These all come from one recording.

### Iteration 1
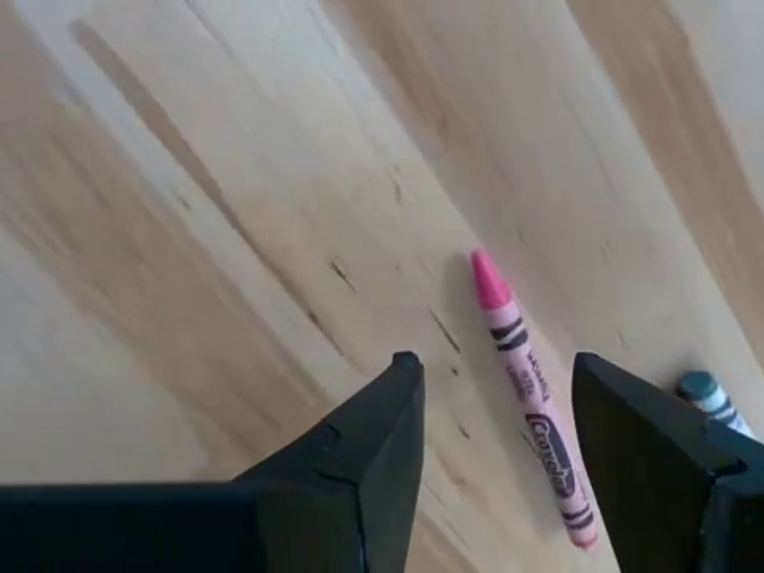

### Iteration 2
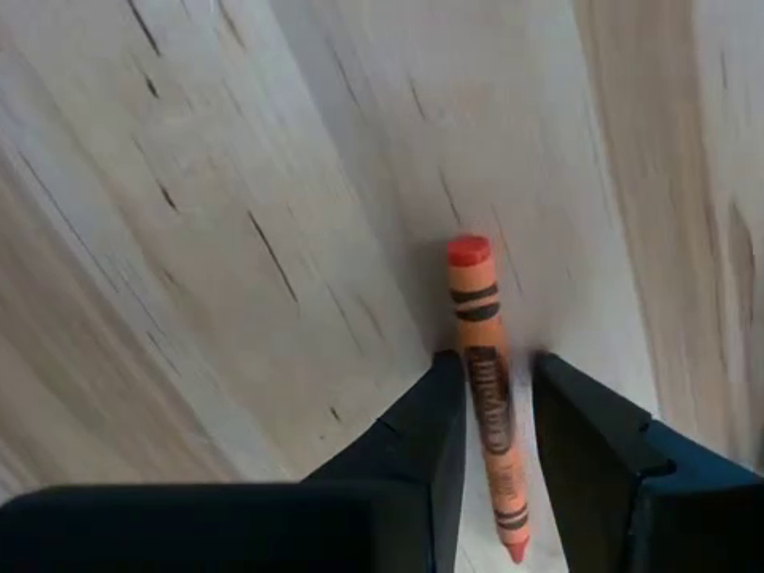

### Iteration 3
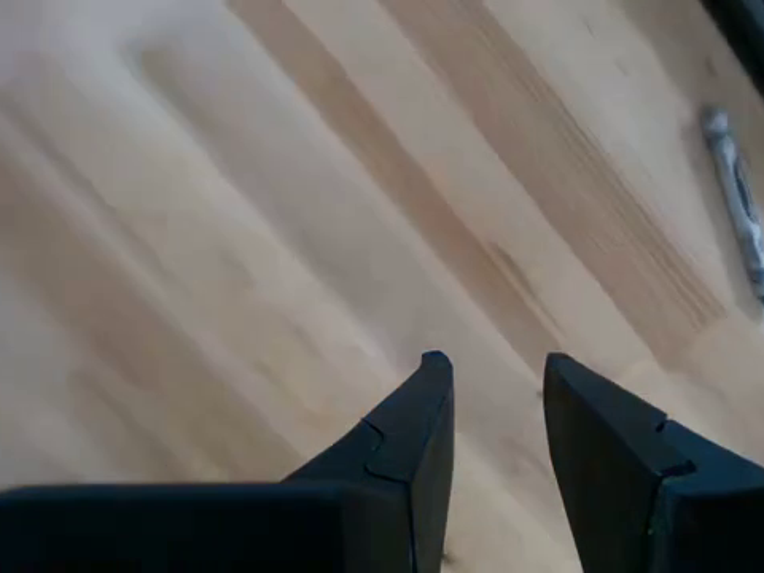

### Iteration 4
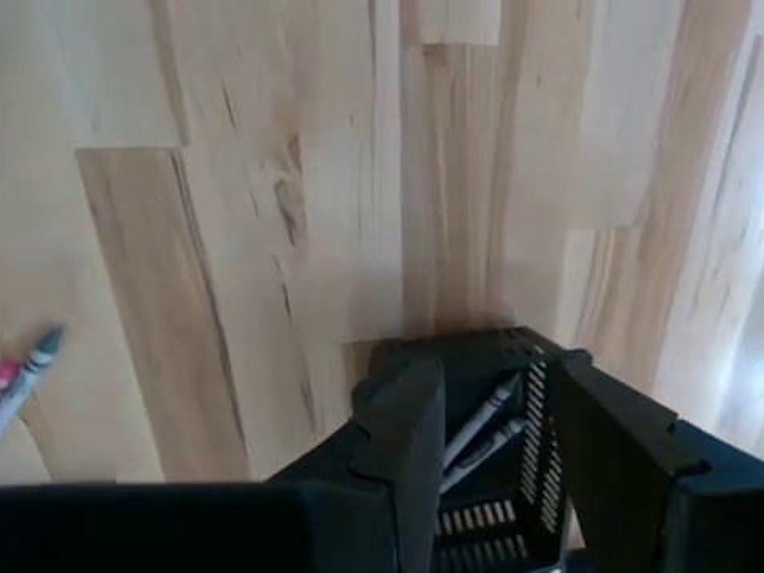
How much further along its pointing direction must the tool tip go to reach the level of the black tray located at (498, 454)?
Projected onto the approach axis, the distance from the fingertips to the black tray located at (498, 454) comes to 17.0 cm.

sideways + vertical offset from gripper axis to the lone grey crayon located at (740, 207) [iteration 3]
To point right at the lone grey crayon located at (740, 207), I need to shift 10.7 cm right and 1.2 cm up.

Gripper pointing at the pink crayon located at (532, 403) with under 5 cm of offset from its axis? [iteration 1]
yep

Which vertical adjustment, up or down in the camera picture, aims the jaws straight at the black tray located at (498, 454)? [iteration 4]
In my own camera frame, to point at the black tray located at (498, 454) I have to go down.

